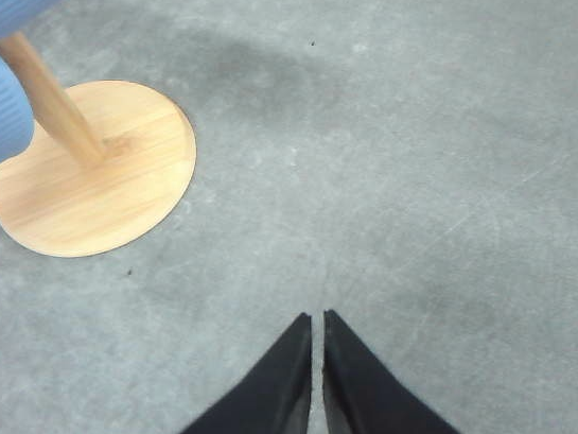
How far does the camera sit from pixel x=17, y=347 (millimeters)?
315 mm
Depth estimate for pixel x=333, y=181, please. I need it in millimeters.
351 mm
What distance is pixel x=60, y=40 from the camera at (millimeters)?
443 mm
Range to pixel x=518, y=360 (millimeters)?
282 mm
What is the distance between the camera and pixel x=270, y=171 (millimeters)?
360 mm
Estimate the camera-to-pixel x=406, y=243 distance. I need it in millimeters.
323 mm
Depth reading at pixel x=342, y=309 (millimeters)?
307 mm
